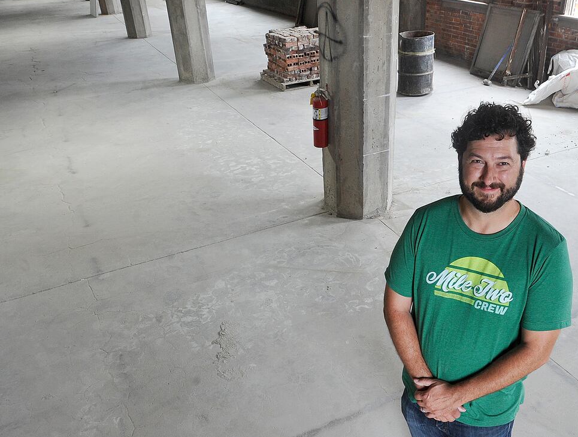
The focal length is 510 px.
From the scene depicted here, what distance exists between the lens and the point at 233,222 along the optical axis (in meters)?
5.04

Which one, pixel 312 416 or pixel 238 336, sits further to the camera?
pixel 238 336

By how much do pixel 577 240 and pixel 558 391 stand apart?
187 cm

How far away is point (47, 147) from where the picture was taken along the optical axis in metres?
7.26

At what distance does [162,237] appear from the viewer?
4857 mm

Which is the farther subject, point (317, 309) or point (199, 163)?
point (199, 163)

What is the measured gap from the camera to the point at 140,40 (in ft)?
46.2

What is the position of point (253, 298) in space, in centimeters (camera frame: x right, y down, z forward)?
(-27, 63, 394)

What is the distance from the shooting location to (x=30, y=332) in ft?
12.2

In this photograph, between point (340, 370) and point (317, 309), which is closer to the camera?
point (340, 370)

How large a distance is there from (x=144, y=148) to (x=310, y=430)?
5.13 m

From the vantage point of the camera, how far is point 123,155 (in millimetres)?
6835

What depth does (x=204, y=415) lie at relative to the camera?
2.97 m

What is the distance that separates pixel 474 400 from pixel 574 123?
6514mm

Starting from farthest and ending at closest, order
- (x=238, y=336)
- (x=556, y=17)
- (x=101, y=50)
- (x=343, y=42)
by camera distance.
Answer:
(x=101, y=50), (x=556, y=17), (x=343, y=42), (x=238, y=336)

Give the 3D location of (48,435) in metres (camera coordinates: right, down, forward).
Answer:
(-1.40, 1.27, 2.90)

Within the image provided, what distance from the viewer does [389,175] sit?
4.86 meters

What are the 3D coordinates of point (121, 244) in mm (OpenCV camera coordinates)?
(-1554, 254, 4764)

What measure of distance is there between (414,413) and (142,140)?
20.3 ft

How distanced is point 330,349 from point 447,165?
3432 millimetres

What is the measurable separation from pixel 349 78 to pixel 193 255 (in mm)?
2021

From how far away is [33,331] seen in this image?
3.73 m

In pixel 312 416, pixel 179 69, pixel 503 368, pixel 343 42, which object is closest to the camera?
pixel 503 368
